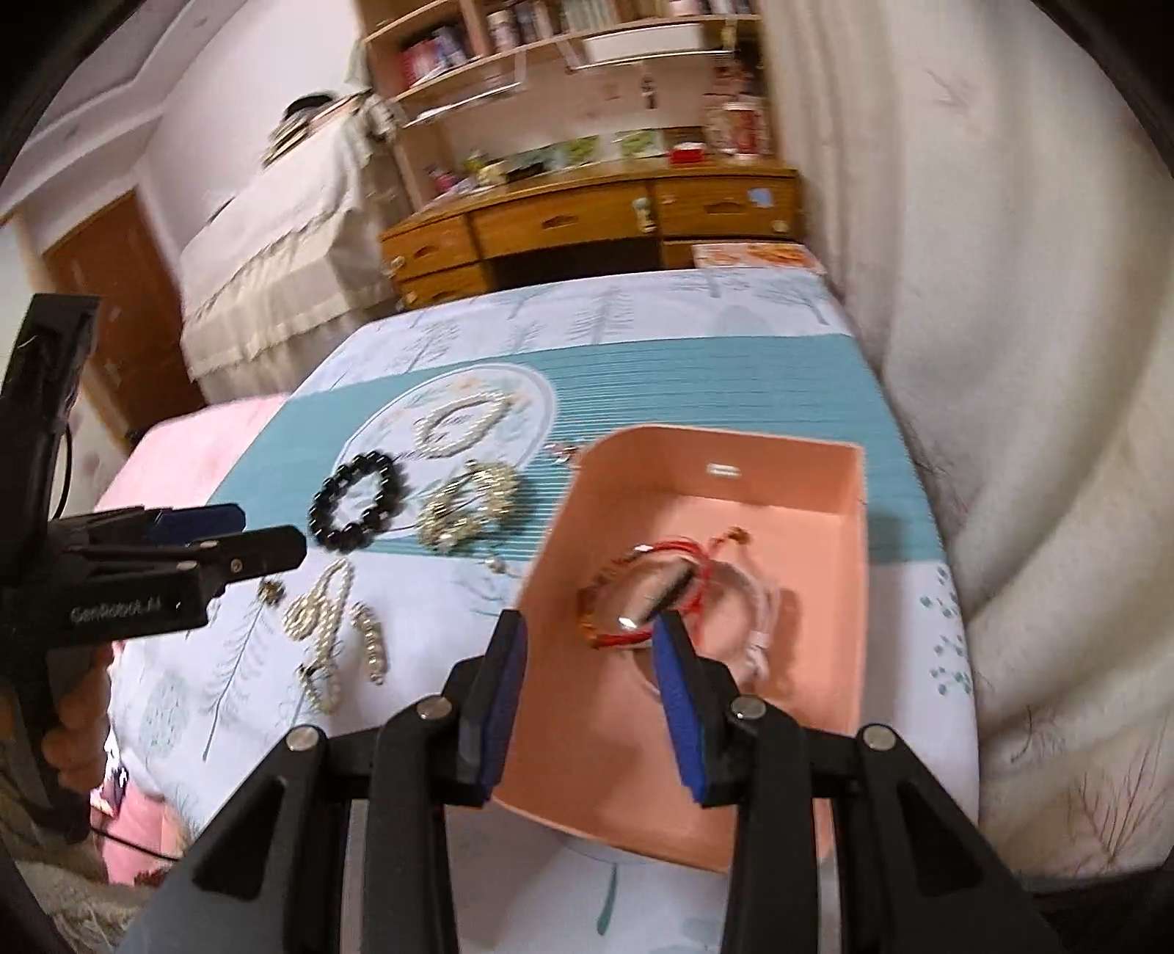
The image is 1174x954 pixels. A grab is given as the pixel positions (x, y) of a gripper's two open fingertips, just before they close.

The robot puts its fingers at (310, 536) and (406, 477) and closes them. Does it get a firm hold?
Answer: Yes

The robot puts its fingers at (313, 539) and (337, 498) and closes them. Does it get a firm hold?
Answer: No

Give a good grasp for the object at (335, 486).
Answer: [[371, 488], [406, 458]]

